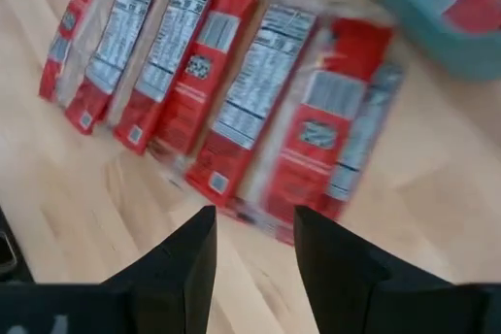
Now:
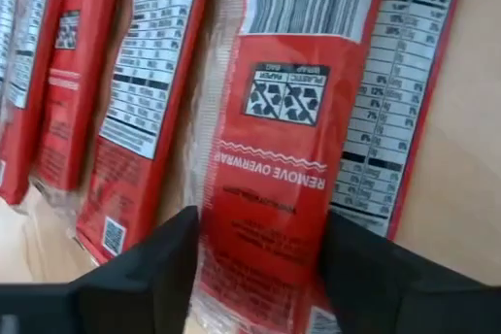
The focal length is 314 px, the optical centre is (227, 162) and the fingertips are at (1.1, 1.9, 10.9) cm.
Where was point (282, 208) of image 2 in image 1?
[310, 181]
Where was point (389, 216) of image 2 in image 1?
[349, 190]
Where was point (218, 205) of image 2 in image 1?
[278, 176]
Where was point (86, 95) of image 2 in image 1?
[206, 106]
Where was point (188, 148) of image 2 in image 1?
[265, 148]
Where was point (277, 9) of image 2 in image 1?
[321, 96]
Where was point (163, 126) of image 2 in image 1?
[258, 137]
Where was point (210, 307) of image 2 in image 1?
[266, 219]
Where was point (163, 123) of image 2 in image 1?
[258, 135]
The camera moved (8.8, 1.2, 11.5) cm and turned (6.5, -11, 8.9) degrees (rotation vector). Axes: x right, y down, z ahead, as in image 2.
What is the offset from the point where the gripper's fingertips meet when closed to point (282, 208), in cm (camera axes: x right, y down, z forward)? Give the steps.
Match in image 1: (310, 181)
Lens distortion: small
Corrected for the turn = (310, 181) rotated by (-6.5, 11, -8.9) degrees = (385, 201)
Shift in x = 385 − 282 = 103 px
Pixels from centre = 385 − 227 = 158 px
Depth = (focal length × move right − pixels from centre × move ahead) ÷ shift = (314 × 8.8 − 158 × 11.5) ÷ 103 = (2763.2 − 1817) ÷ 103 = 946.2 ÷ 103 = 9.2 cm
Right of the camera = (x − centre x) × depth ÷ focal length = (282 − 227) × 9.2 ÷ 314 = 1.6 cm
Down from the camera = (y − centre y) × depth ÷ focal length = (208 − 162) × 9.2 ÷ 314 = 1.3 cm
From the fingertips = (right, down, depth) − fingertips = (1.6, 1.3, 9.2) − (1.1, 1.9, 10.9) = (0.5, -0.6, -1.7) cm
Between the fingers? maybe
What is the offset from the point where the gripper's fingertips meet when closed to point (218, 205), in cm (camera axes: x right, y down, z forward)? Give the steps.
Match in image 1: (278, 176)
Lens distortion: small
Corrected for the turn = (278, 176) rotated by (-6.5, 11, -8.9) degrees = (348, 200)
Shift in x = 348 − 218 = 130 px
Pixels from centre = 348 − 227 = 121 px
Depth = (focal length × move right − pixels from centre × move ahead) ÷ shift = (314 × 8.8 − 121 × 11.5) ÷ 130 = (2763.2 − 1391.5) ÷ 130 = 1371.7 ÷ 130 = 10.6 cm
Right of the camera = (x − centre x) × depth ÷ focal length = (218 − 227) × 10.6 ÷ 314 = -0.3 cm
Down from the camera = (y − centre y) × depth ÷ focal length = (205 − 162) × 10.6 ÷ 314 = 1.5 cm
From the fingertips = (right, down, depth) − fingertips = (-0.3, 1.5, 10.6) − (1.1, 1.9, 10.9) = (-1.4, -0.4, -0.3) cm
Between the fingers? yes
